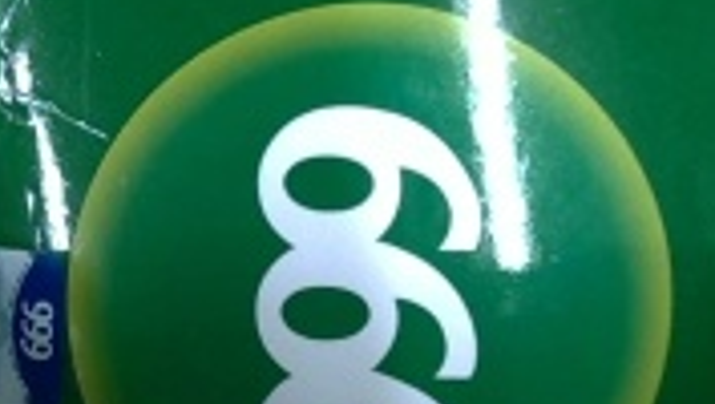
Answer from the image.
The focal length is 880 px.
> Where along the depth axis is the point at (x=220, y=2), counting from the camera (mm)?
76 mm
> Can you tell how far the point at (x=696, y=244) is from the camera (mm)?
84 mm
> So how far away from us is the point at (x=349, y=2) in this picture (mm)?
77 mm
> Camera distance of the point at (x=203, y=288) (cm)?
8.0 cm
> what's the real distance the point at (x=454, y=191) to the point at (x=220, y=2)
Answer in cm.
2.7 cm
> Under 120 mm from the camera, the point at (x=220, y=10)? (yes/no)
Yes
